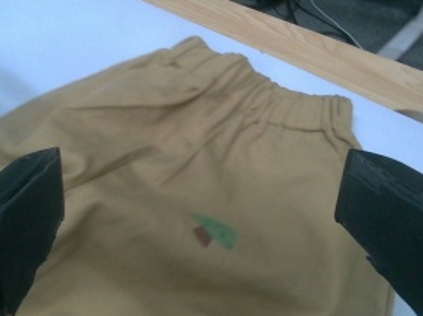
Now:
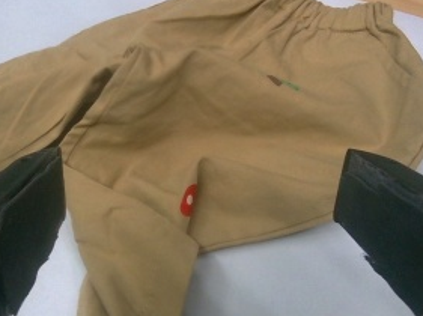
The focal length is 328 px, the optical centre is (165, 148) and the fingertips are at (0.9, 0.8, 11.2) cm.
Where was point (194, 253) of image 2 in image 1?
out of view
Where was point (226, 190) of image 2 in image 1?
out of view
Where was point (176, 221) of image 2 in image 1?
out of view
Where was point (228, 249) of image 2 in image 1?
out of view
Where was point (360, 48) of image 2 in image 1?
[314, 157]
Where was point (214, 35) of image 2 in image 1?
[144, 126]
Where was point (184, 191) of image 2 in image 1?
out of view
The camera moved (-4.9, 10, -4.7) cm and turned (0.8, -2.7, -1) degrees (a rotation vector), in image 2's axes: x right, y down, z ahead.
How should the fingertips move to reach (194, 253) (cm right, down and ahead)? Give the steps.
Match in image 1: out of view, so can't triangulate
Depth by eye: about 18.2 cm
Right of the camera = (x - centre x) * depth / focal length = (194 - 165) * 18.2 / 328 = 1.6 cm
Down from the camera = (y - centre y) * depth / focal length = (253 - 148) * 18.2 / 328 = 5.8 cm
From the fingertips = (right, down, depth) - fingertips = (1.6, 5.8, 18.2) - (0.9, 0.8, 11.2) = (0.7, 5.0, 7.0) cm
Between the fingers? no
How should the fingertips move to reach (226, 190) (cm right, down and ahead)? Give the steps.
Match in image 1: out of view, so can't triangulate
Depth by eye: about 19.9 cm
Right of the camera = (x - centre x) * depth / focal length = (226 - 165) * 19.9 / 328 = 3.7 cm
Down from the camera = (y - centre y) * depth / focal length = (190 - 148) * 19.9 / 328 = 2.5 cm
From the fingertips = (right, down, depth) - fingertips = (3.7, 2.5, 19.9) - (0.9, 0.8, 11.2) = (2.8, 1.7, 8.7) cm
Between the fingers? no
